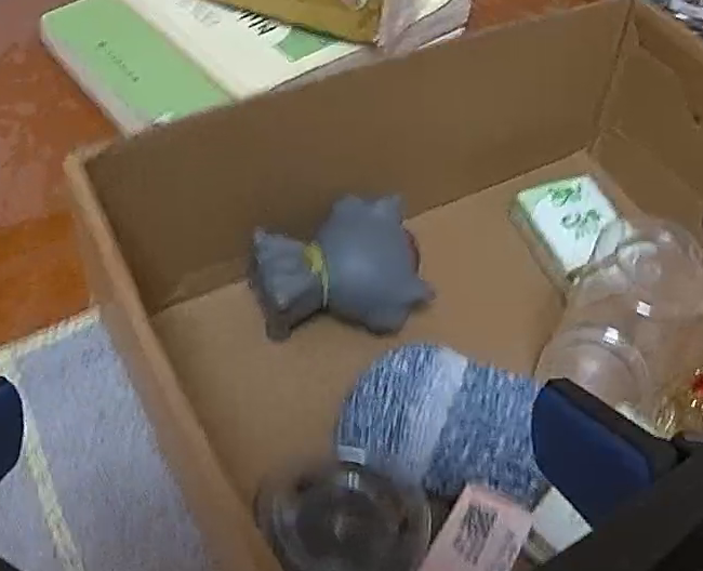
### Please report the distance between the lens and point (143, 93).
Maybe 0.426 m.

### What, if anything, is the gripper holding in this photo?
The gripper does not appear to be holding anything.

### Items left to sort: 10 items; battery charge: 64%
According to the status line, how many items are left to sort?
There are 10 items left to sort.

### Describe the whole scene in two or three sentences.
An open cardboard box holds a grey figure, a small green and white packet, a blue and white patterned fabric item, clear plastic containers and a pink item with a printed code. Behind the box are books or booklets on a reddish-brown wooden surface, and a grey cloth with a pale yellow stripe lies to the left. Dark blue gripper jaws show at the left and right edges.

### Who is nearer to the camera, point (518, 547) or the cardboard box at (666, 72)?
Point (518, 547) is closer.

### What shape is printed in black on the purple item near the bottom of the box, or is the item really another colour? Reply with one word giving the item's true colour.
Pink

### What's the depth to point (498, 441)?
Estimated at 0.296 m.

### camera to point (565, 16) distance pls
0.355 m.

